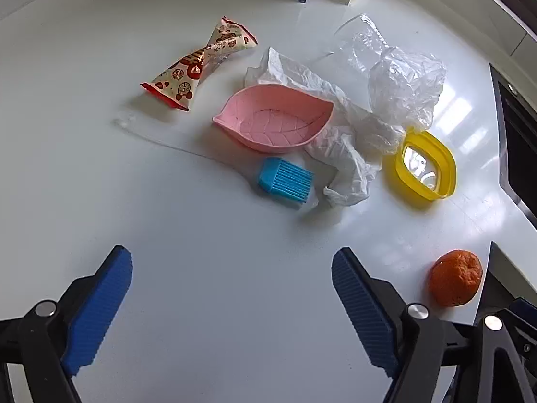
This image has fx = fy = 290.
Input: For someone standing opposite the camera and facing it, is the orange at [458, 271] to their left or right of the red-printed wrapper?
Output: Left.
Input: To start with the rightmost of the two items in the image, which should the arm pick up, the red-printed wrapper or the orange at [458, 271]?
Output: The orange.
